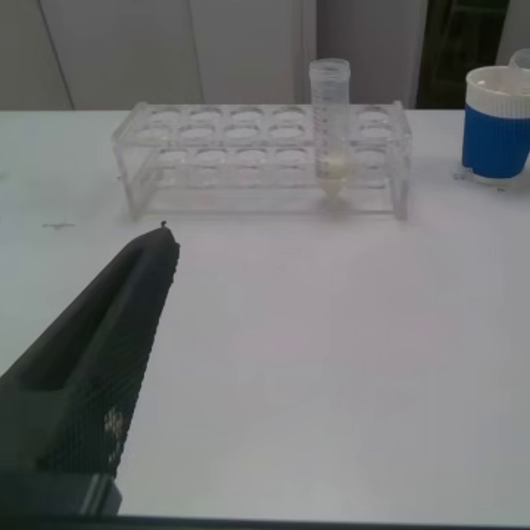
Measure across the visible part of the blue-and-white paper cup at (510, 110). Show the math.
Actual size ≈ 10.0 cm
Edge pixels: (506, 178), (513, 68)
Apparent size = √((513 - 506)² + (178 - 68)²) = 110 px
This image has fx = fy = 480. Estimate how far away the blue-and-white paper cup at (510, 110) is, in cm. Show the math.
Depth = focal length · actual size / apparent size = 480 · 10.0 / 110 = 43.6 cm
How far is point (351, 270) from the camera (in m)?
0.359
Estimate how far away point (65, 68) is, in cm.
134.4
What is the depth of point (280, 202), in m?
0.422
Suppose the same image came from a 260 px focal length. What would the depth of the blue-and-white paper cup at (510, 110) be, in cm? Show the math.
Depth = focal length · actual size / apparent size = 260 · 10.0 / 110 = 23.6 cm
